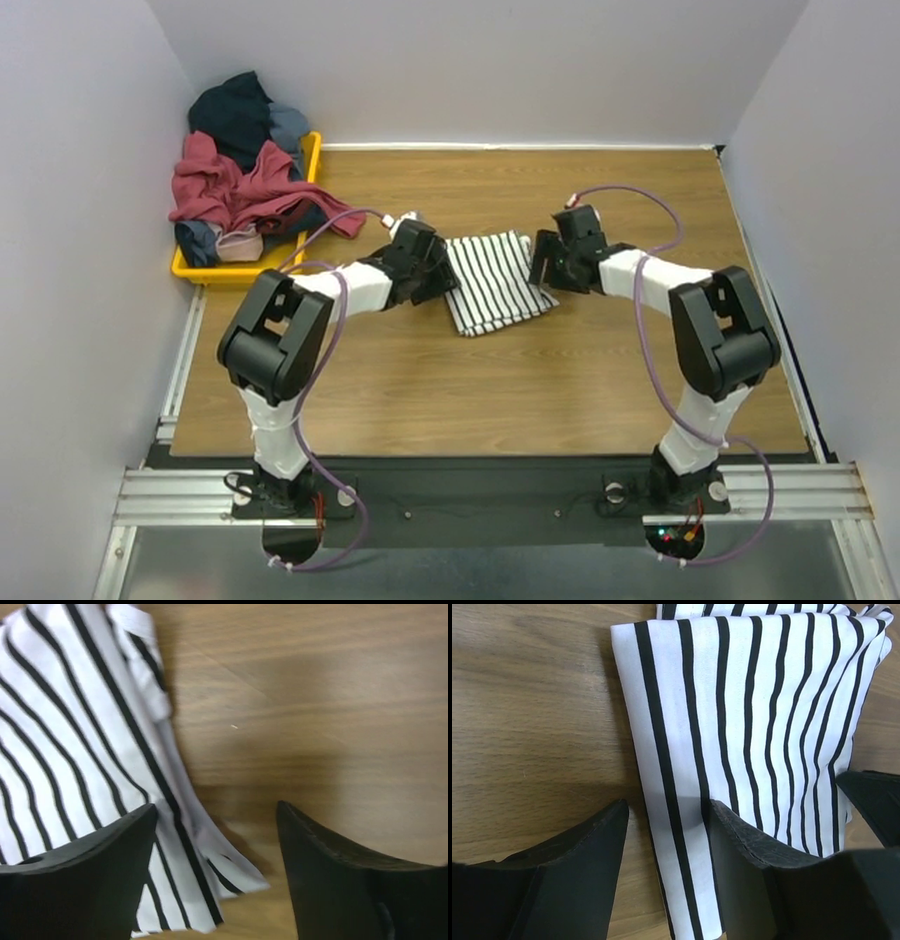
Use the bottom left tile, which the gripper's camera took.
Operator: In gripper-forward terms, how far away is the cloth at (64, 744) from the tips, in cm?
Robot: Approx. 4.3 cm.
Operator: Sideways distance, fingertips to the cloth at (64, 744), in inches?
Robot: It comes to 3.7 in left.
